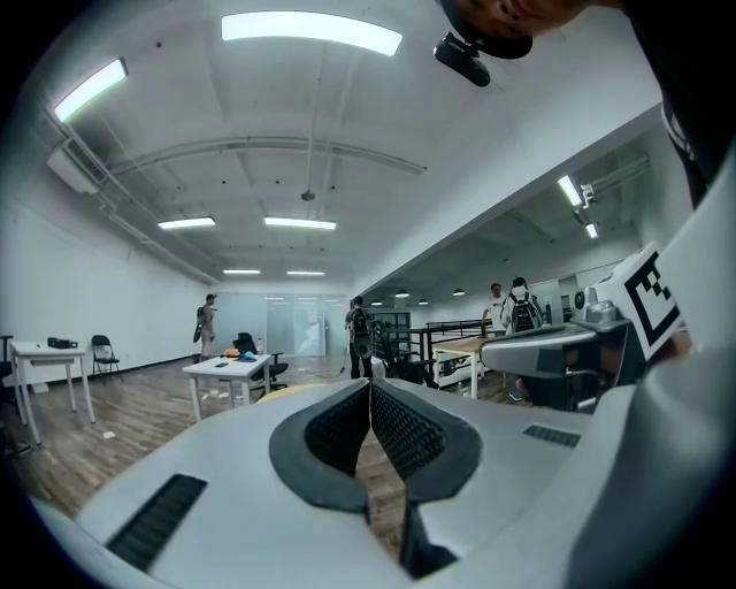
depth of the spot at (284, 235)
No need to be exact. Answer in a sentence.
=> The estimated depth of the spot at (284, 235) from the camera is 4.6 meters.
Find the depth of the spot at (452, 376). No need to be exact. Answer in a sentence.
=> The distance from the camera to the spot at (452, 376) is 2.8 meters.
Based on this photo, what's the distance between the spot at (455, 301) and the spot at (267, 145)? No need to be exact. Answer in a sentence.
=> The spot at (455, 301) and the spot at (267, 145) are 7.3 meters apart.
